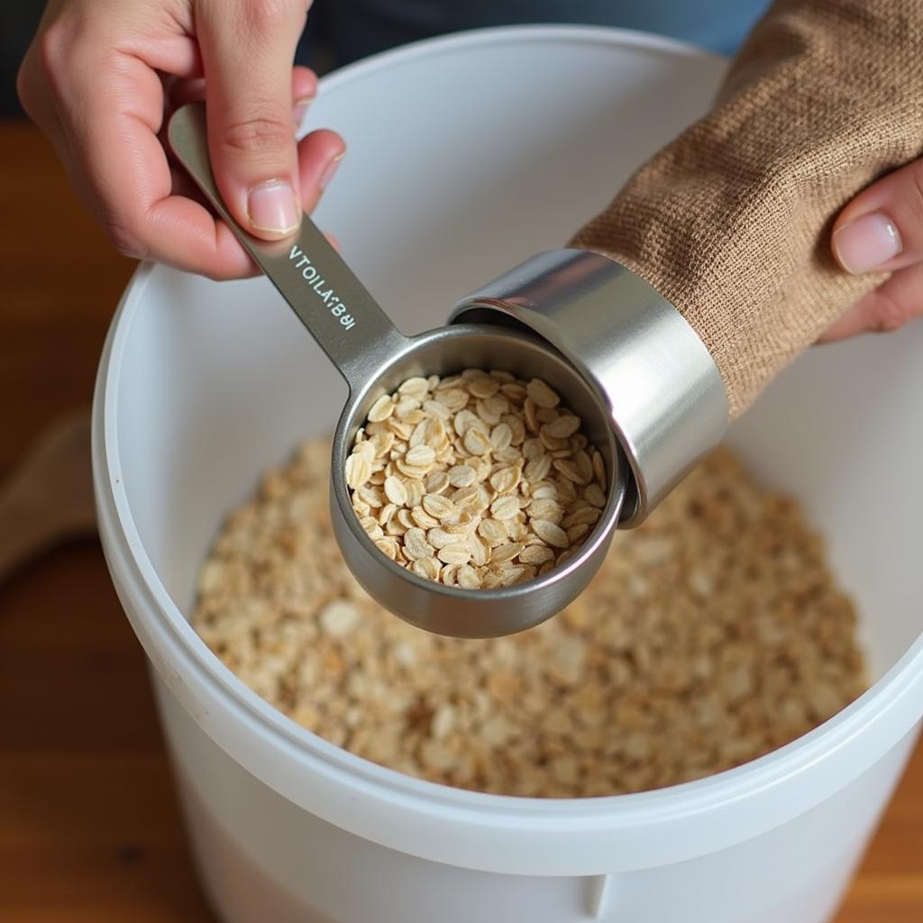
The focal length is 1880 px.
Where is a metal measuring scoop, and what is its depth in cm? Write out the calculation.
Location: (379, 377)
Edge pixels: (194, 104), (555, 609)
Size in pixels = √((555 − 194)² + (609 − 104)²) = 621 px
True size ≈ 15.6 cm
Distance = focal length × true size / size in pixels = 1880 × 15.6 / 621 = 47.2 cm
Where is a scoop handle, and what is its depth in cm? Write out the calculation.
Location: (303, 271)
Edge pixels: (169, 122), (383, 366)
Size in pixels = √((383 − 169)² + (366 − 122)²) = 325 px
True size ≈ 8.1 cm
Distance = focal length × true size / size in pixels = 1880 × 8.1 / 325 = 46.9 cm
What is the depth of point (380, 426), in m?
0.477
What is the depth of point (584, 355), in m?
0.443
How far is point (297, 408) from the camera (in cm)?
62.3
